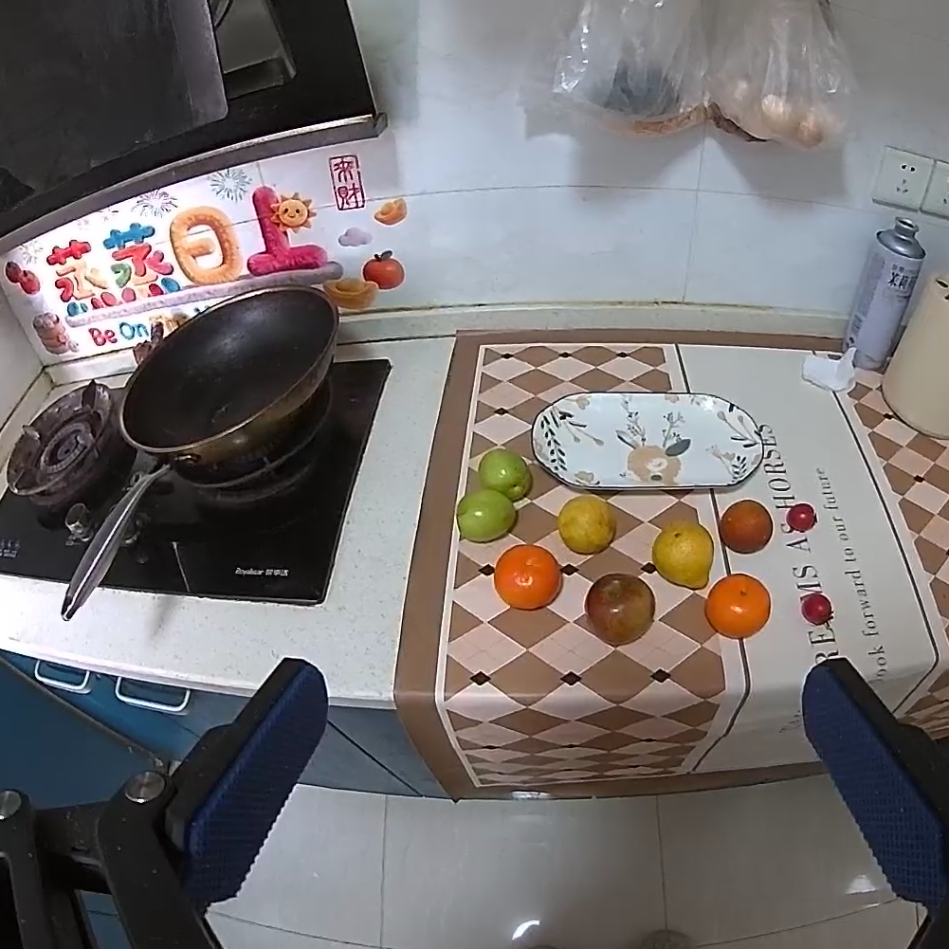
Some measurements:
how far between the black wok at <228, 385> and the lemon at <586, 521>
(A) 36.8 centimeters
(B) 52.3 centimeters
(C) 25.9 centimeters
B
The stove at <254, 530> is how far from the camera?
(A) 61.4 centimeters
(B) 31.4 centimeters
A
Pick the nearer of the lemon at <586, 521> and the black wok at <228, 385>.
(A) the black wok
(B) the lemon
B
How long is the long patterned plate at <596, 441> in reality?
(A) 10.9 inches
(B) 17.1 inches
A
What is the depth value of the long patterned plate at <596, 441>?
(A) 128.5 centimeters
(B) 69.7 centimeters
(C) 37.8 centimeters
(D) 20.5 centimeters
B
